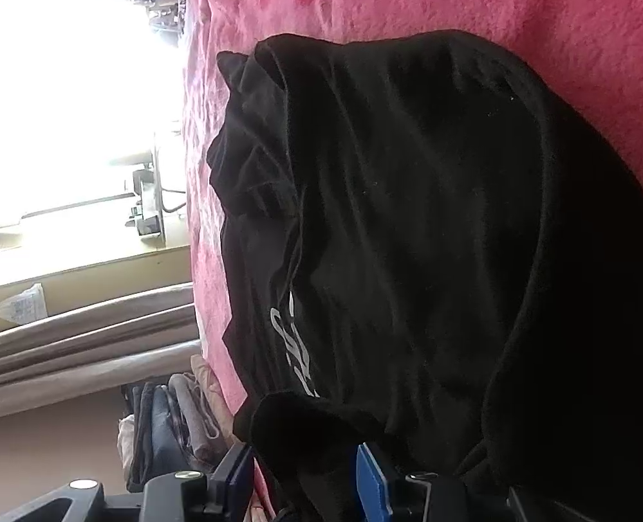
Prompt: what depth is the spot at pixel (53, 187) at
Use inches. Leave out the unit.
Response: 105.4

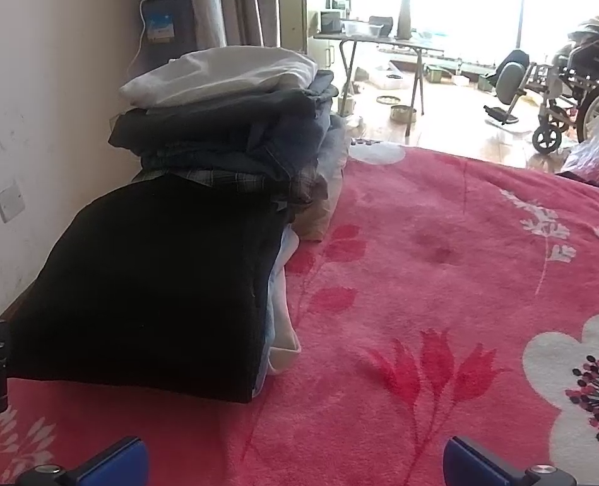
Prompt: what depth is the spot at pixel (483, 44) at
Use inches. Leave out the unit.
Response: 113.0

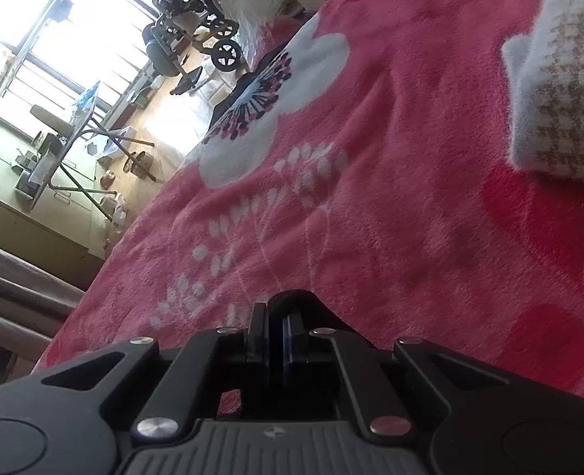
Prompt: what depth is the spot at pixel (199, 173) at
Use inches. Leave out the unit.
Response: 15.0

